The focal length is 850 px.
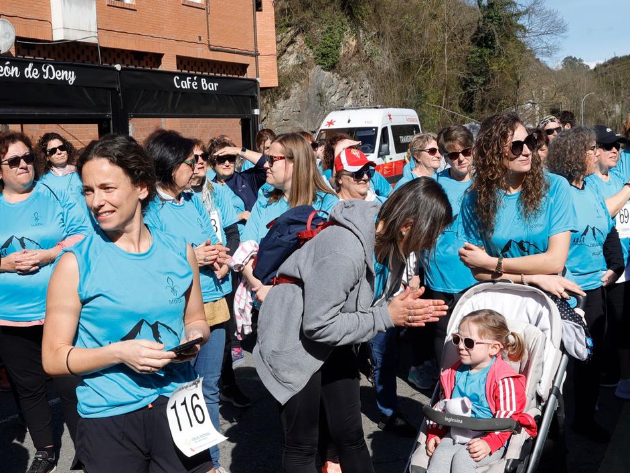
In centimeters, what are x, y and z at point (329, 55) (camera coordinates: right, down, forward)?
(63, -795, 3776)

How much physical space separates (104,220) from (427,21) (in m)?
40.6

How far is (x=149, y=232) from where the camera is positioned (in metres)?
3.10

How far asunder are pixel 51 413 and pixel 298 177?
8.64 ft

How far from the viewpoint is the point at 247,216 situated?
6.54 meters

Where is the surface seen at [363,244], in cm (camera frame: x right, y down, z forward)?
(21, 3, 365)

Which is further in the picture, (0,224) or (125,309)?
(0,224)

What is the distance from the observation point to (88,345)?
2907 millimetres

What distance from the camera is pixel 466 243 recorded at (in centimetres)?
500

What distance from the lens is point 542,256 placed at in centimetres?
462

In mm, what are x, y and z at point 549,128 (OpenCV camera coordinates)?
(2092, -958, 7710)

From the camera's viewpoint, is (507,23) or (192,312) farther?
(507,23)

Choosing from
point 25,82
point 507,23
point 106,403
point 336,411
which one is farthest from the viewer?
point 507,23

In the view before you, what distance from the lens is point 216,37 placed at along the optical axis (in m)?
25.7

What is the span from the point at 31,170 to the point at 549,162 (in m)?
3.56

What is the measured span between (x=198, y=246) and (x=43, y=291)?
0.94 metres

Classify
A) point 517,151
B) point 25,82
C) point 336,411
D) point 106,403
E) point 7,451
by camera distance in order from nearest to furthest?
1. point 106,403
2. point 336,411
3. point 517,151
4. point 7,451
5. point 25,82

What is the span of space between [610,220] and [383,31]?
36035 mm

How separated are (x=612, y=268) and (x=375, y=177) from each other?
393cm

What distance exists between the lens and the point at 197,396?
2.99 metres

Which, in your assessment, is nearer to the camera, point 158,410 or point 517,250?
point 158,410

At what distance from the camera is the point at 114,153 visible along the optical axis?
2984 mm

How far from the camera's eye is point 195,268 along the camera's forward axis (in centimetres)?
327
